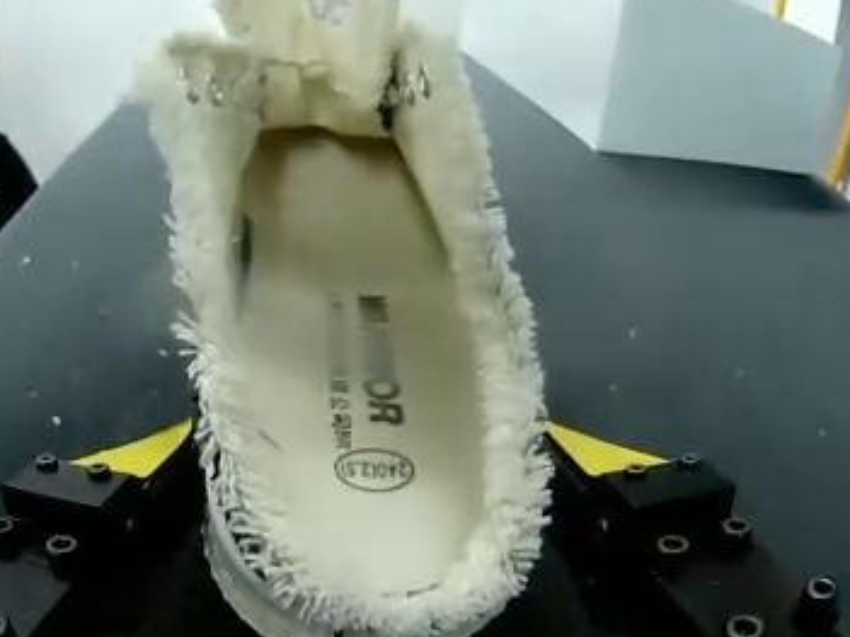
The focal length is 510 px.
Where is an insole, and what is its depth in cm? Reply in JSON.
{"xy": [405, 521], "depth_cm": 9.2}
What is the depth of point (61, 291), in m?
0.183
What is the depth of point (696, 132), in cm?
35.0
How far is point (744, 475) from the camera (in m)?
0.121
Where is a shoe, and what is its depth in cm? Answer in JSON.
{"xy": [313, 529], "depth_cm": 8.8}
